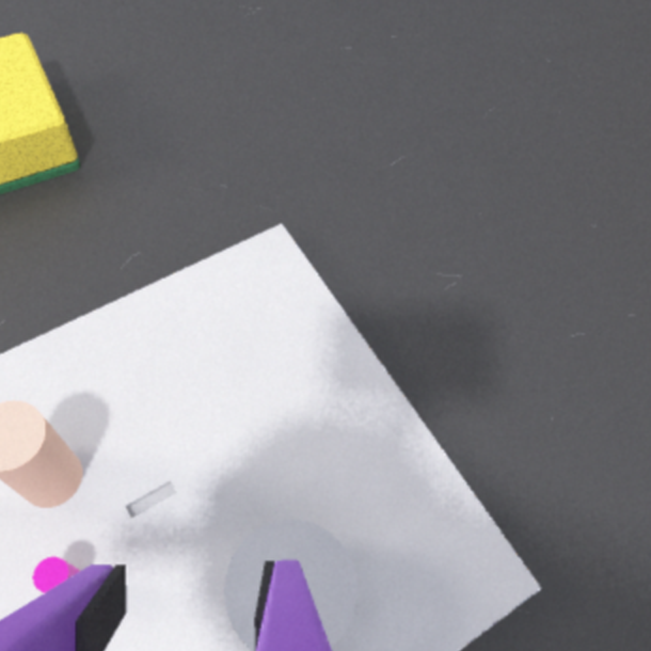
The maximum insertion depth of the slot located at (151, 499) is 0.5 centimetres.
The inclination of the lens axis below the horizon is 63 deg.
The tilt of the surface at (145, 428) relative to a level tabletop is 0 deg.
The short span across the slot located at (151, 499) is 0.6 centimetres.
